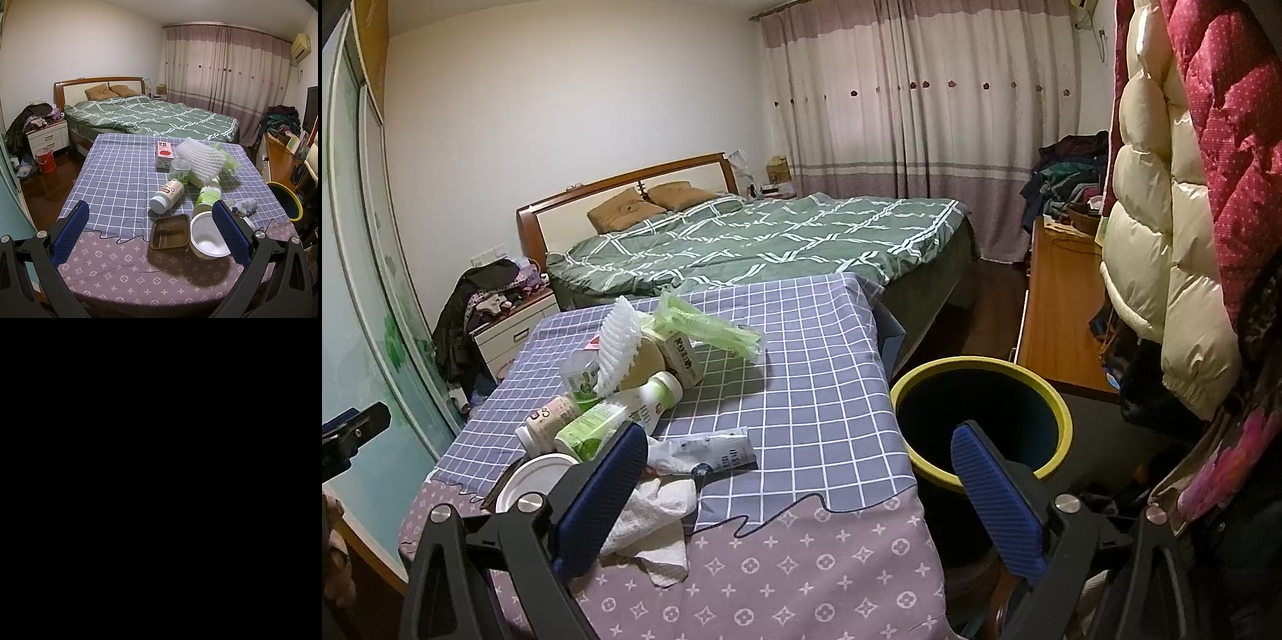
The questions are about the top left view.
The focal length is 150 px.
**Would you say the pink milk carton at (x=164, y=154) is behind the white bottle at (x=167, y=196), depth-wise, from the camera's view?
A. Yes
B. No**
A

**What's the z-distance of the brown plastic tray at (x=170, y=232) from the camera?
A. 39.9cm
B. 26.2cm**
B

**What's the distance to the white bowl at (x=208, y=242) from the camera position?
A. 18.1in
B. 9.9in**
B

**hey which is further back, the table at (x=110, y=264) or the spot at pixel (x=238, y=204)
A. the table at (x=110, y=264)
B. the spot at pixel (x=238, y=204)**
B

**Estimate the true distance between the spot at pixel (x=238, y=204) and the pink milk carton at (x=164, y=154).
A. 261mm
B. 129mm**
A

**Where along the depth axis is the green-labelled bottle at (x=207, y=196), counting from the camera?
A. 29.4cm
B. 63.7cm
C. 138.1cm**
A

